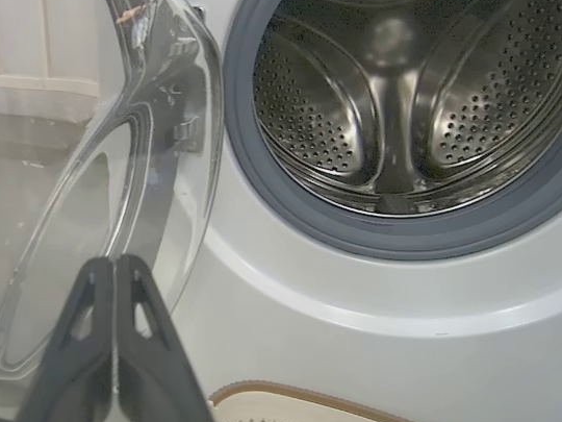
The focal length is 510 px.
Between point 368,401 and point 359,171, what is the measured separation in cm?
36.2

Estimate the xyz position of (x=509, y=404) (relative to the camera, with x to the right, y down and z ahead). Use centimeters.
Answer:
(21.3, 18.6, 57.7)

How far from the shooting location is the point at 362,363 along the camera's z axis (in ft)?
1.904

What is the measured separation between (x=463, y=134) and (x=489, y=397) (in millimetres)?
374

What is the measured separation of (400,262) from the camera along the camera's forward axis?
1.799ft

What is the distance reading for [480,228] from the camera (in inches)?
20.43

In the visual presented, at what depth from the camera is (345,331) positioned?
0.566 meters

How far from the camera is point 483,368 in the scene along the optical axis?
22.08 inches

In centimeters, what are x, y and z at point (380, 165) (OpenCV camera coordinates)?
(14.4, -6.8, 84.4)

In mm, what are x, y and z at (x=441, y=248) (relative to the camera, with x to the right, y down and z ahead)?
(142, 34, 532)

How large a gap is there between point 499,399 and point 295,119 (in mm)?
444

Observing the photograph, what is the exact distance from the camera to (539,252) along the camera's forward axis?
0.522 metres

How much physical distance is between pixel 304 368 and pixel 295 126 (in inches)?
15.04

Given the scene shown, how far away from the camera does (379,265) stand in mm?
548

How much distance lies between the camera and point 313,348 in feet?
1.908

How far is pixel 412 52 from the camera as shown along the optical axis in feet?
2.496

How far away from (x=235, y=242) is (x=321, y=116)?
13.09 inches

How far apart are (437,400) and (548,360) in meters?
0.108
